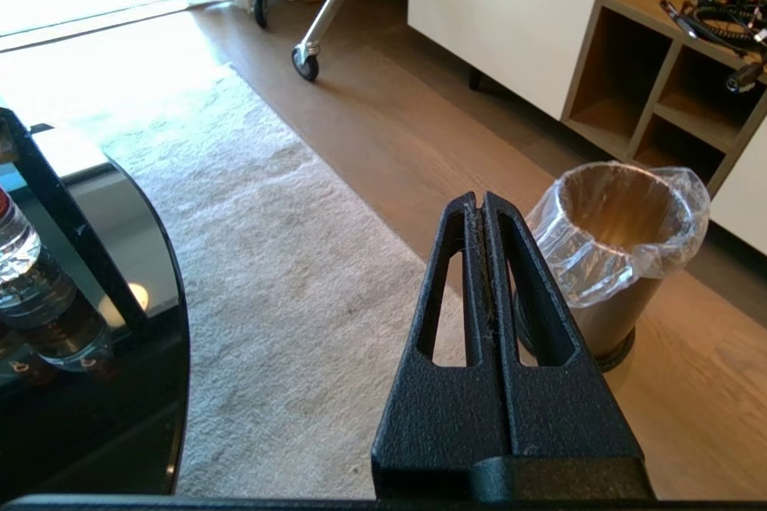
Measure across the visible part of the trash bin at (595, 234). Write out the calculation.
Actual size ≈ 20.0 cm
Edges: (542, 198), (660, 279)
Apparent size = √((660 - 542)² + (279 - 198)²) = 143 px
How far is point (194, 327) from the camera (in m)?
0.909
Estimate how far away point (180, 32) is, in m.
1.630
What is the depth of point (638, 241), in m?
0.848
